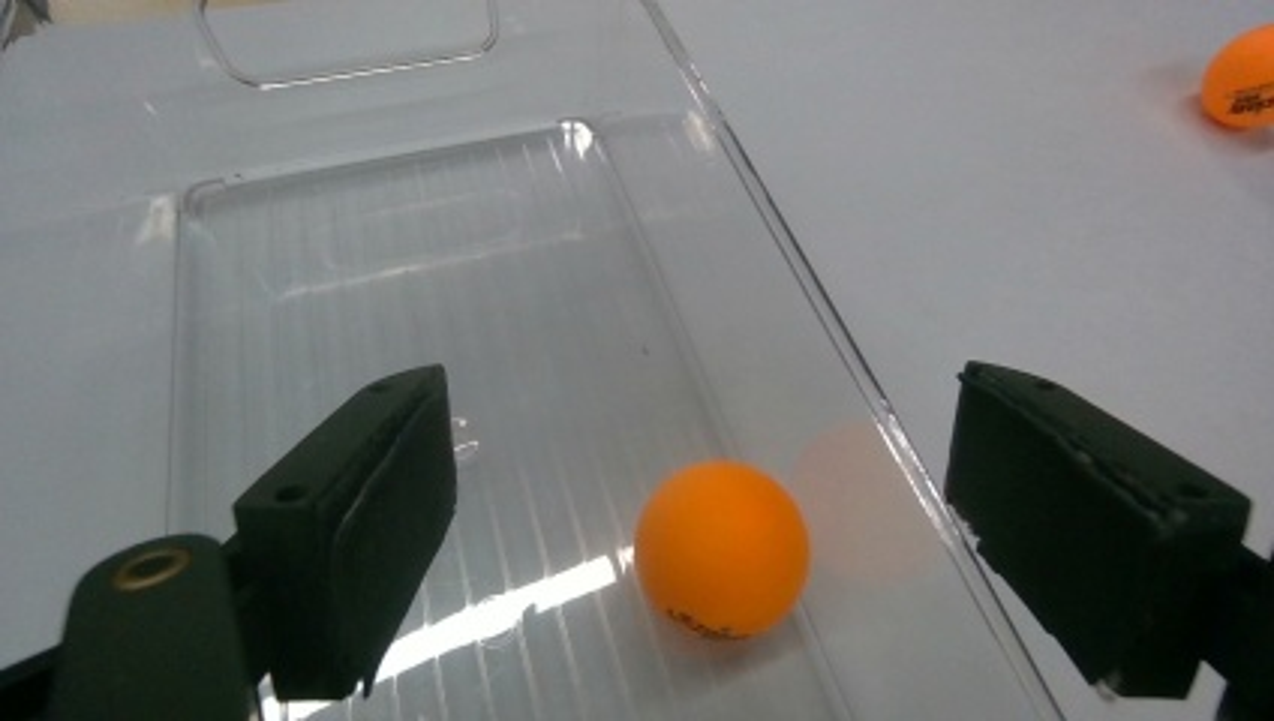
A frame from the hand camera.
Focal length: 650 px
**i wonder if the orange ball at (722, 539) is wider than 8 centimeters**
No.

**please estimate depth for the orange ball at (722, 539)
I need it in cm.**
14.3 centimeters.

